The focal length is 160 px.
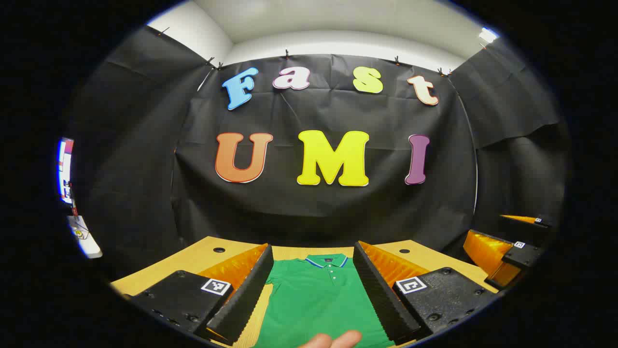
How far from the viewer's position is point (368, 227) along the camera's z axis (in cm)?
67.1

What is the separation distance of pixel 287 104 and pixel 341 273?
876 millimetres

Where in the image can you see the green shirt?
[319,295]

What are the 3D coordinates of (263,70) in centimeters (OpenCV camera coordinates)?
(-28.3, -76.5, 72.9)

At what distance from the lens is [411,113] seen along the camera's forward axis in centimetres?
64.0

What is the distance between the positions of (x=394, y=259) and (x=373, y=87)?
89.1 cm

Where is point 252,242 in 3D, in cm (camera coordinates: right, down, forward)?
(-28.7, 38.4, 69.1)

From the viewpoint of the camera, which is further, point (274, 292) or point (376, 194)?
point (376, 194)

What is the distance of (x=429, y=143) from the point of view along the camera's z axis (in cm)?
63.2

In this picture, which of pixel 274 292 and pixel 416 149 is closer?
pixel 274 292

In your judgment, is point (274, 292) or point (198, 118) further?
point (198, 118)

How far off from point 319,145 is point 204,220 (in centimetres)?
75.6

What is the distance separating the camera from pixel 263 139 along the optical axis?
0.723m

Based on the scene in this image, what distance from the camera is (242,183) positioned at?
2.282 feet

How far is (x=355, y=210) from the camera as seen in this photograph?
67.2cm

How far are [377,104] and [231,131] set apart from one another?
786mm

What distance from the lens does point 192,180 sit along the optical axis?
2.189ft

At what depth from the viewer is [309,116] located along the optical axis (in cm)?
70.7
